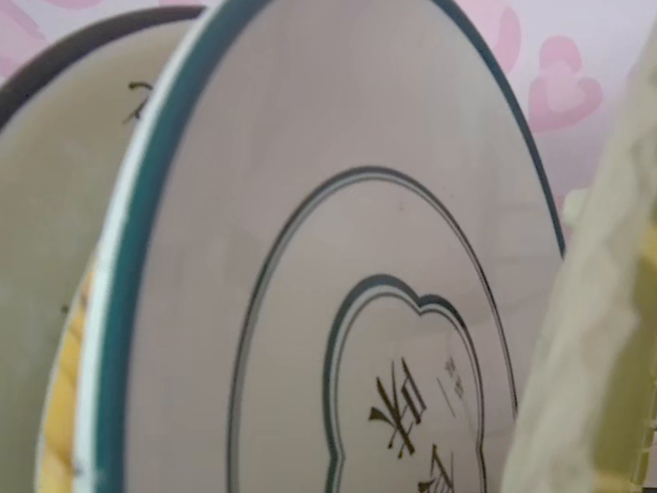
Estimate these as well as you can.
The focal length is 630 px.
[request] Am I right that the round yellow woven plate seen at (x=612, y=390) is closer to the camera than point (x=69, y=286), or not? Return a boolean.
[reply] True
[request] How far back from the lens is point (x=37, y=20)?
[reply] Depth: 45.4 cm.
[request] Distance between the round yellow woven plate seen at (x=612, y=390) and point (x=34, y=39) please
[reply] Just about 46.9 cm.
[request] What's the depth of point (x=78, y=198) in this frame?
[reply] Maybe 12.5 cm.
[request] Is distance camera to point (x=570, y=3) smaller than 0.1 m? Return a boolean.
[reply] False
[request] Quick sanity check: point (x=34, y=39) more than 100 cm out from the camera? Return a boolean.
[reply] False
